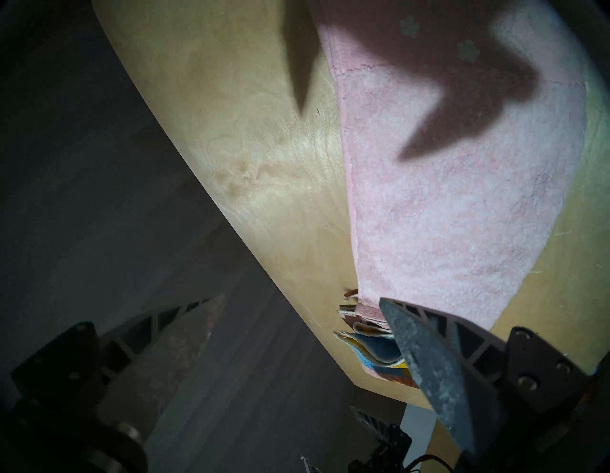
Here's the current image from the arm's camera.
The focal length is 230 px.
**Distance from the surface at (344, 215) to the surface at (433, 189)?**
96 millimetres.

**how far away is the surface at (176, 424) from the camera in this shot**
793 millimetres.

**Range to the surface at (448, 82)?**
124 millimetres.

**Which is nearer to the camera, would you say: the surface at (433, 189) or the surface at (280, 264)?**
The surface at (433, 189).

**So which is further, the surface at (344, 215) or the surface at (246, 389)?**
The surface at (246, 389).

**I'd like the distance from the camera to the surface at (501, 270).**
195 millimetres.

